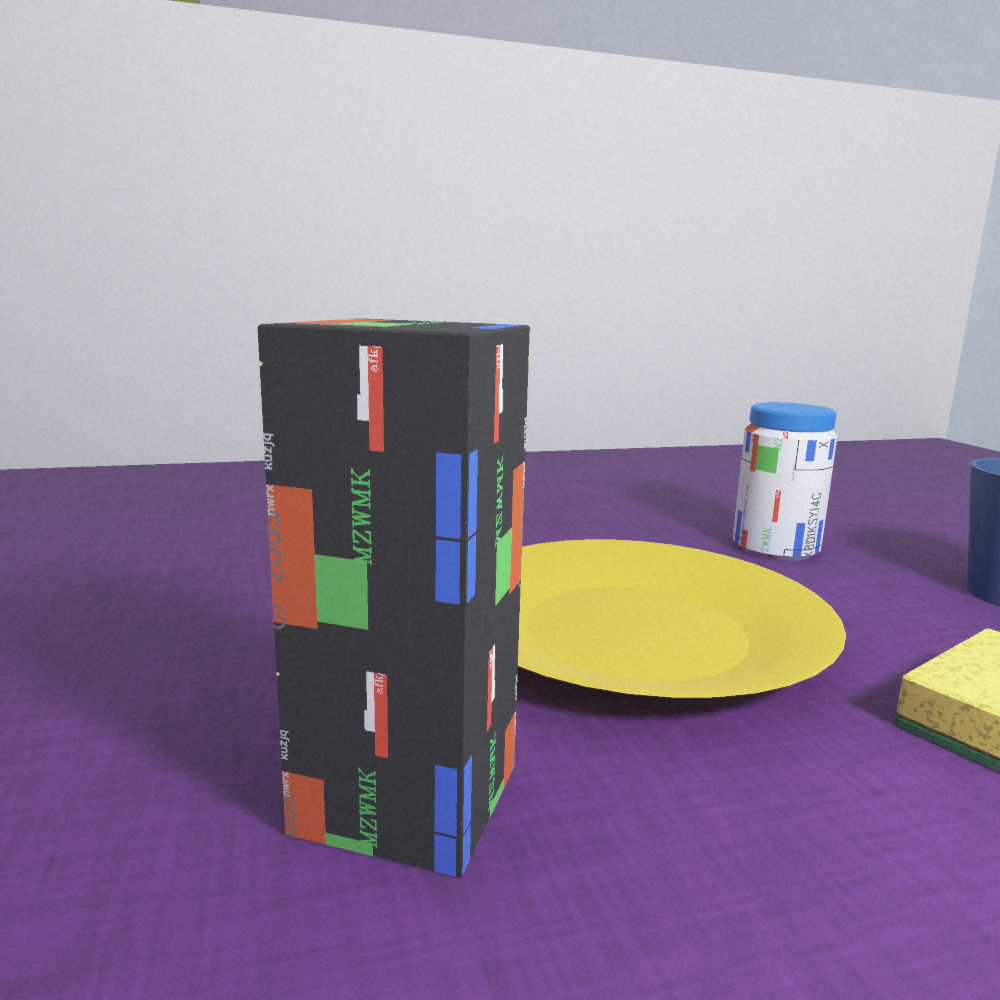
What's nearer the camera in this picture, the box at (x=395, y=577) or the jar at (x=785, y=480)?

the box

The plate at (x=668, y=620): less than 30 inches from camera?

yep

Determine whether the point at (x=790, y=530) or the point at (x=421, y=816) is closer to the camera.

The closer one is the point at (x=421, y=816).

Which is closer to the camera if you compare the point at (x=729, y=577) and the point at (x=554, y=383)?

Going with the point at (x=729, y=577).

what's the real distance the jar at (x=785, y=480) to the plate at (x=668, y=620)

My estimate is 7.2 inches.

Along the viewing direction, how far away is the point at (x=543, y=63)?

It's roughly 35.5 inches from the lens.

The point at (x=423, y=599): more than 4 inches from the lens or not?

yep

